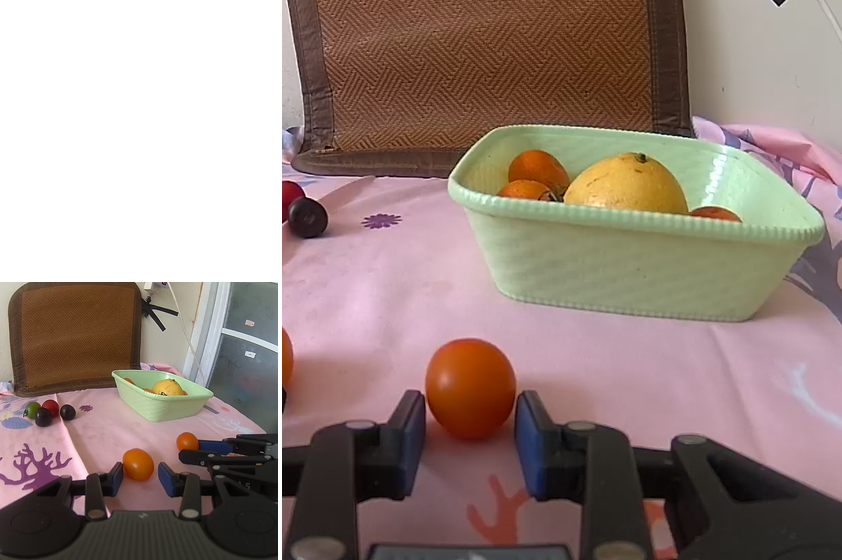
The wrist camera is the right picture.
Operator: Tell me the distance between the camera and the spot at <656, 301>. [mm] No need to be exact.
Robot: Roughly 222 mm.
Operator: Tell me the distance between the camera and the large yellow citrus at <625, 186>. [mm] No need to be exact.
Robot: Roughly 225 mm.
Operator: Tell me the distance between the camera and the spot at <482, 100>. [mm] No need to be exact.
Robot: Roughly 465 mm.
